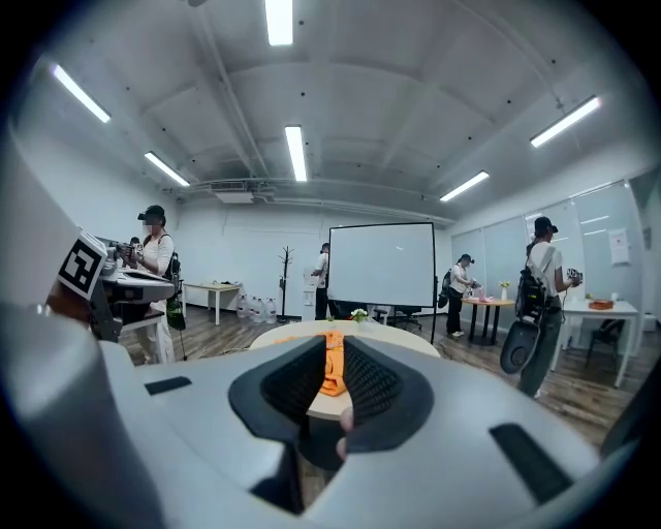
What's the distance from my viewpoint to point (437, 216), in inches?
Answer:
The camera is 154.7in from point (437, 216).
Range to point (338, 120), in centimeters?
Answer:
Around 210.5cm.
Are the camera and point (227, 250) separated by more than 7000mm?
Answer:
no
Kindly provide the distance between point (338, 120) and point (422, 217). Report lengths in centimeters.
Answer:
Approximately 293.6cm.
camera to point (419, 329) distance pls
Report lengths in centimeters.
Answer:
It's 291.0cm away.
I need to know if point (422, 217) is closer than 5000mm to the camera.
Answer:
yes
